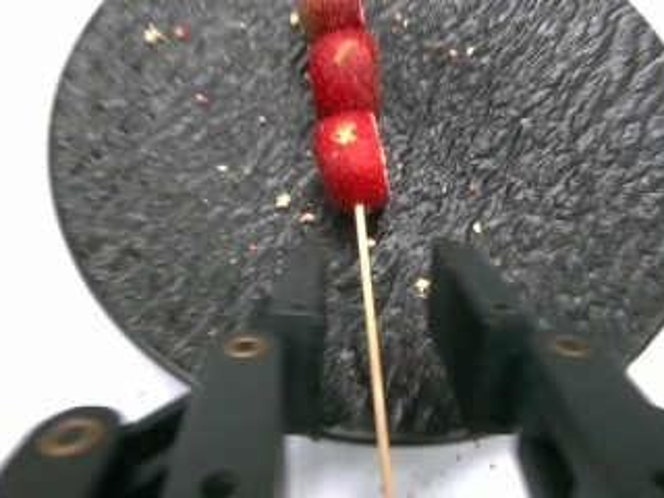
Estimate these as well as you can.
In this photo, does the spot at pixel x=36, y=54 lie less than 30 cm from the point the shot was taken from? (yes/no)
yes
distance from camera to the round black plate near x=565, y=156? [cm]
approx. 15.1 cm
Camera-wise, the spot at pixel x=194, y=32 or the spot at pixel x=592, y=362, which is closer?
the spot at pixel x=592, y=362
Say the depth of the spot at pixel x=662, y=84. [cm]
approx. 15.3 cm
